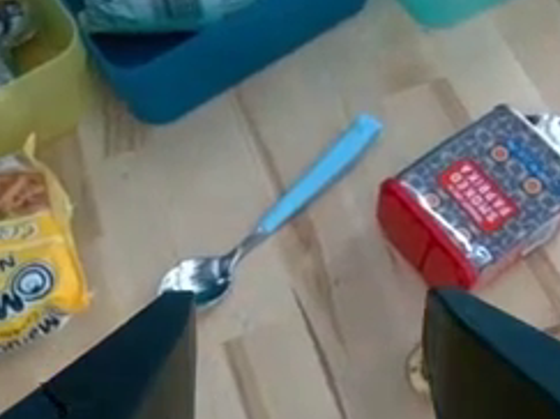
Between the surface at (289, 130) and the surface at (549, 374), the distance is 36 centimeters.
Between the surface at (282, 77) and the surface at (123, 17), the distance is 10 centimeters.
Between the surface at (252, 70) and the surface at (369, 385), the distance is 20 centimeters.
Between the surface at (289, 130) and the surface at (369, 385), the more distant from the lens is the surface at (289, 130).
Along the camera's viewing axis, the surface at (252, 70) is 45 centimeters out.
